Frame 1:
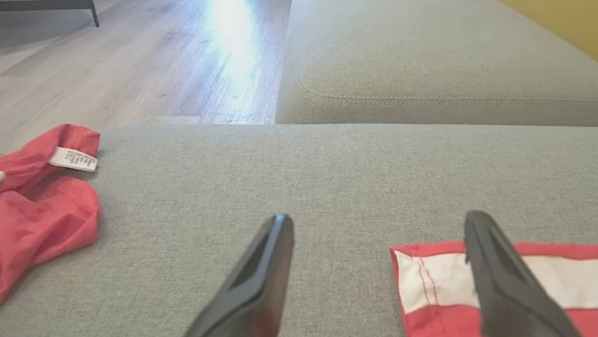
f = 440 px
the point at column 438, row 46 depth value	67.9 cm
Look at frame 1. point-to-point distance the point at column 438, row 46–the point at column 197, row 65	118.8 cm
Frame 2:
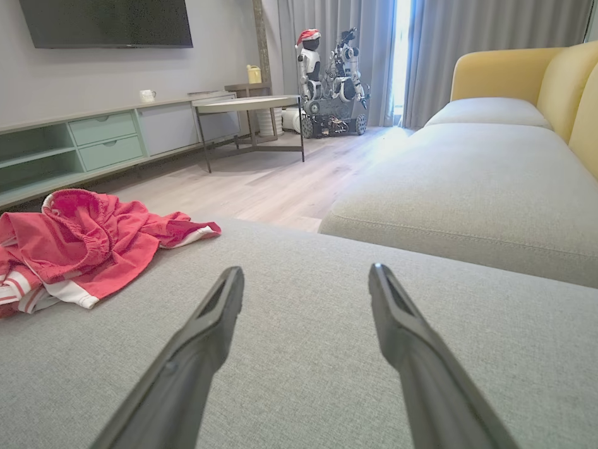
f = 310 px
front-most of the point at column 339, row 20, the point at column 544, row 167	The point at column 544, row 167
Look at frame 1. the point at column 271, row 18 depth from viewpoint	230.1 cm
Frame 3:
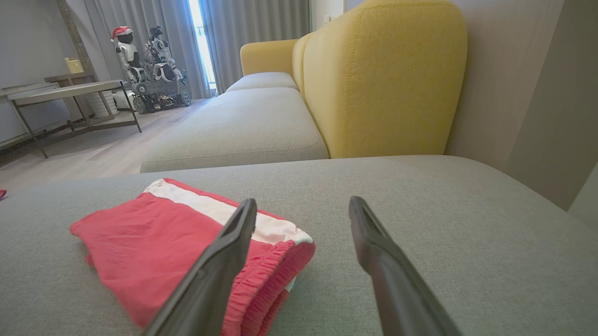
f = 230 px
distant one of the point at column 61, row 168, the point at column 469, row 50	The point at column 61, row 168
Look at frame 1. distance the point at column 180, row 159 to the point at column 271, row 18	205.7 cm
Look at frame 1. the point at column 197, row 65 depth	169.7 cm
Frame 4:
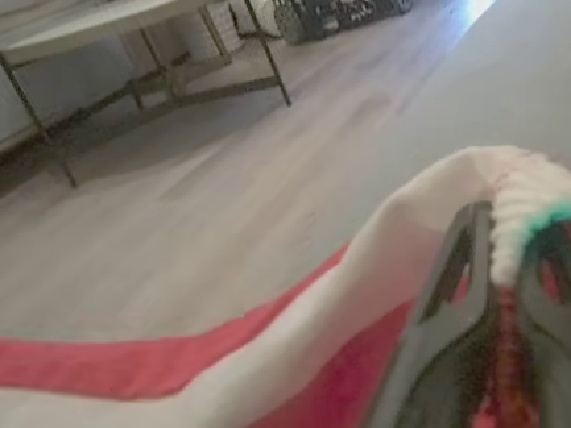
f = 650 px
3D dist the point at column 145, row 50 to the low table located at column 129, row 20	108.6 cm
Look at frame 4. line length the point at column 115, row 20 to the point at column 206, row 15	125.0 cm
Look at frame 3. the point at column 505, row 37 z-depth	43.3 cm
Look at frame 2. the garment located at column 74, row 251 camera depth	39.7 cm
